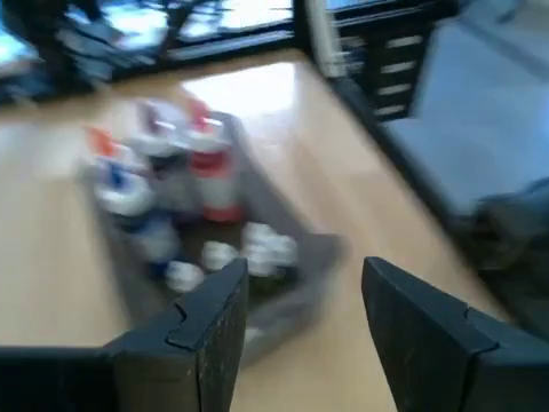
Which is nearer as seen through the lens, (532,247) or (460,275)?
(532,247)

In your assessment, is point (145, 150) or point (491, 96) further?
point (491, 96)

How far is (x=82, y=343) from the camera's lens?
276 millimetres

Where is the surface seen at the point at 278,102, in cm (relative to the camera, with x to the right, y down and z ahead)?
(0.5, -13.6, 48.9)

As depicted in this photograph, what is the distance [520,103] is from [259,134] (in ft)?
5.628

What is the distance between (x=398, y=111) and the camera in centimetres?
72.2

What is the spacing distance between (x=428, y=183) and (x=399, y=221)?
0.056 metres

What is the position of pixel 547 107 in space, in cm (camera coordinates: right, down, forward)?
(119.5, -43.4, 165.6)

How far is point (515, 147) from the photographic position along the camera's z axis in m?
1.482

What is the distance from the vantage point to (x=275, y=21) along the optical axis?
23.53 inches

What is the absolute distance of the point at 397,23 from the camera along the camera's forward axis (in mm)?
595

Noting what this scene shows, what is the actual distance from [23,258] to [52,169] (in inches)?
4.91

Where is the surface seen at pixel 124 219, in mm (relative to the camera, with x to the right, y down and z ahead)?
(-111, 10, 268)

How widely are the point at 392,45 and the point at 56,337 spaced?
621mm

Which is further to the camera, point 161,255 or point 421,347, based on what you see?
point 161,255

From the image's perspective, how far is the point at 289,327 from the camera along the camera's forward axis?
0.278 m

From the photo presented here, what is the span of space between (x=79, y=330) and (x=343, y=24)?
0.547 metres

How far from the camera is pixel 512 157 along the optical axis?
144.6 centimetres

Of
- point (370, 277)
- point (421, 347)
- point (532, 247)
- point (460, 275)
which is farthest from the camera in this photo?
point (460, 275)

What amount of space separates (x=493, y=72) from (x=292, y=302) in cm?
206.7

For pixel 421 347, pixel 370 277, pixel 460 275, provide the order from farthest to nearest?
pixel 460 275 → pixel 370 277 → pixel 421 347

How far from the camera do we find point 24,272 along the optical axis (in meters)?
0.325

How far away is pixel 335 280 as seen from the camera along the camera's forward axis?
1.006 ft
